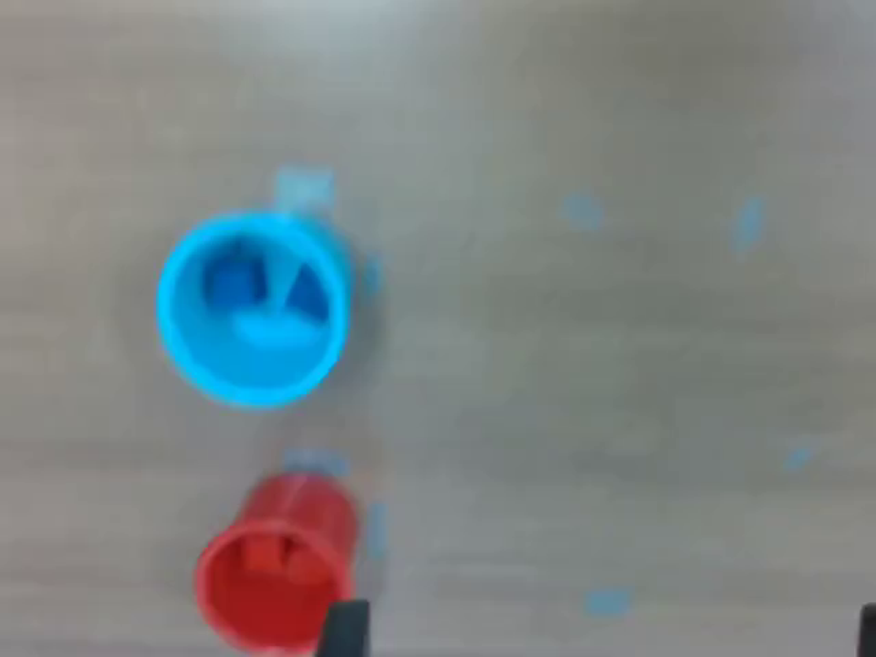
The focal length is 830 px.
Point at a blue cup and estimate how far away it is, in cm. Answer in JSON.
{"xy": [253, 301], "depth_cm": 47.9}
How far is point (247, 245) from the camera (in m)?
0.489
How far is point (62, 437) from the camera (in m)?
0.553
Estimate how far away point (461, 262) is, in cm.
49.3
